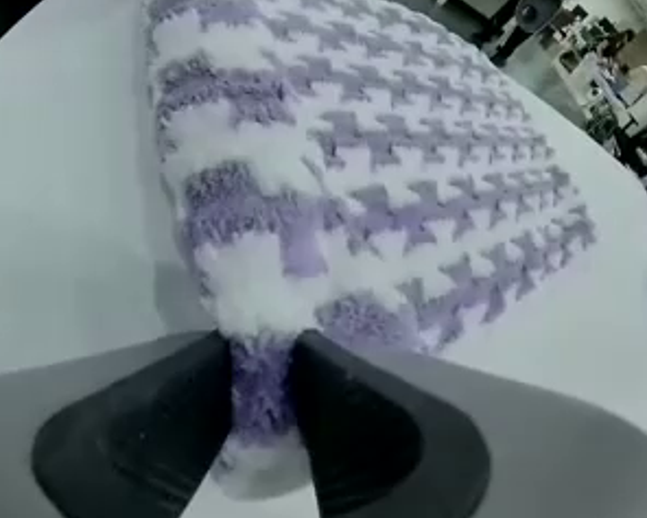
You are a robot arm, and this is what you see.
1. Guess how far the surface at (379, 149) is from the lens. Reply in plain English.
Estimated at 22.2 cm.
2. What depth does the camera see the surface at (44, 315) at? Reply in plain English.
It's roughly 11.1 cm from the lens.
3. Measure the straight-line distance from the surface at (379, 149) to the surface at (532, 313). Reply in plain English.
17.3 cm
